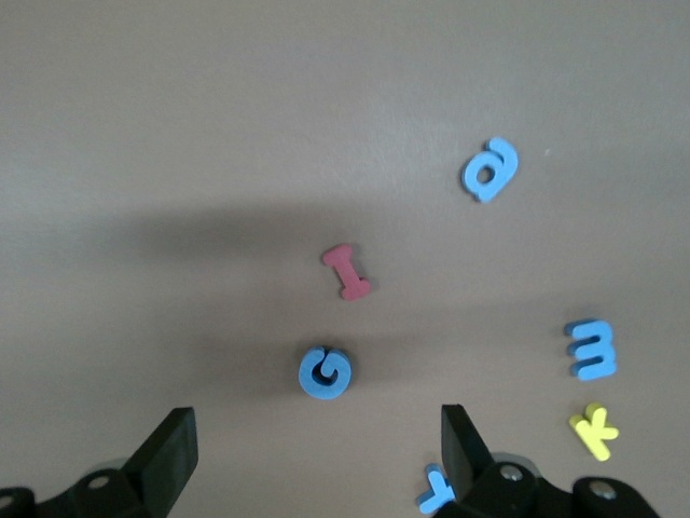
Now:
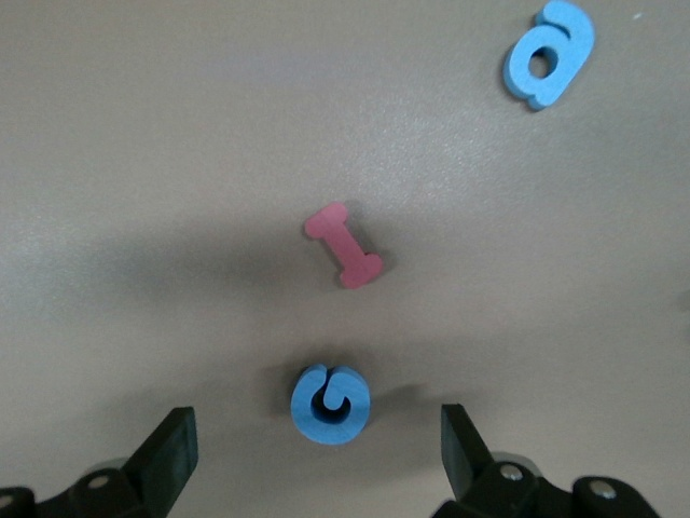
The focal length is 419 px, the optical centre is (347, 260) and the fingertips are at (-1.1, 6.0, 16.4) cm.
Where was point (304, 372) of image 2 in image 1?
[309, 350]
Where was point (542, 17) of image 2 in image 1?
[488, 147]
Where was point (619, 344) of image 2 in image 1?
[513, 354]
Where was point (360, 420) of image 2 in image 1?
[343, 385]
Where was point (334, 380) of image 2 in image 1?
[329, 357]
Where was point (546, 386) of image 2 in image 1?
[465, 375]
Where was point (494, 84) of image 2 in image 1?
[454, 181]
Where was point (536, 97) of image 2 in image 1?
[479, 195]
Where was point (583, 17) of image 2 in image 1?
[513, 151]
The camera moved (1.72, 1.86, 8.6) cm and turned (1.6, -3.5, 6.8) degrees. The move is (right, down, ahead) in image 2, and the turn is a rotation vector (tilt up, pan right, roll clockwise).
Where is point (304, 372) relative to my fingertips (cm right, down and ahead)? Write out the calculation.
Match in image 1: (309, 350)
Lens distortion: small
Corrected for the turn = (309, 350) rotated by (-1.6, 3.5, -6.8) degrees = (346, 364)
Disparity in x = 346 - 304 = 42 px
Pixels from centre = 346 - 347 = -1 px
Depth = (focal length * move right - pixels from centre * move ahead) / disparity = (419 * 1.72 - (-1) * 8.6) / 42 = (720.68 - (-8.6)) / 42 = 729.28 / 42 = 17.4 cm
Right of the camera = (x - centre x) * depth / focal length = (304 - 347) * 17.4 / 419 = -1.8 cm
Down from the camera = (y - centre y) * depth / focal length = (372 - 260) * 17.4 / 419 = 4.7 cm
Offset = (right, down, depth) - fingertips = (-1.8, 4.7, 17.4) - (-1.1, 6.0, 16.4) = (-0.7, -1.3, 1.0) cm
Between the fingers? maybe
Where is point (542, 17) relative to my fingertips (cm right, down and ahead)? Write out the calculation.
Match in image 1: (488, 147)
Lens distortion: small
Corrected for the turn = (488, 147) rotated by (-1.6, 3.5, -6.8) degrees = (502, 140)
Disparity in y = 140 - 17 = 123 px
Pixels from centre = 140 - 260 = -120 px
Depth = (focal length * move down - pixels from centre * move ahead) / disparity = (419 * 1.86 - (-120) * 8.6) / 123 = (779.34 - (-1032)) / 123 = 1811.34 / 123 = 14.7 cm
Right of the camera = (x - centre x) * depth / focal length = (542 - 347) * 14.7 / 419 = 6.8 cm
Down from the camera = (y - centre y) * depth / focal length = (17 - 260) * 14.7 / 419 = -8.5 cm
Offset = (right, down, depth) - fingertips = (6.8, -8.5, 14.7) - (-1.1, 6.0, 16.4) = (7.9, -14.5, -1.7) cm
Between the fingers? no
